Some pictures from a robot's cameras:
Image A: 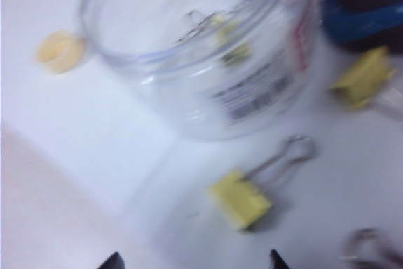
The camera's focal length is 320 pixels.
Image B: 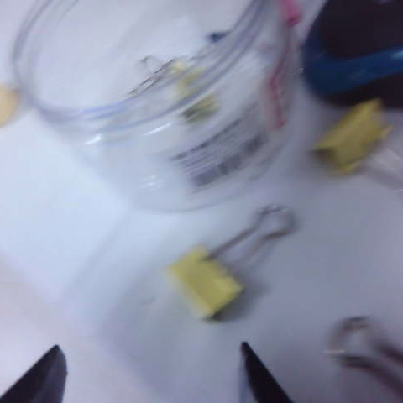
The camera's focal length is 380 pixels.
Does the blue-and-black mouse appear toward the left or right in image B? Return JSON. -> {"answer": "right"}
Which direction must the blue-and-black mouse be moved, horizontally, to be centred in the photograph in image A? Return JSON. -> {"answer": "left"}
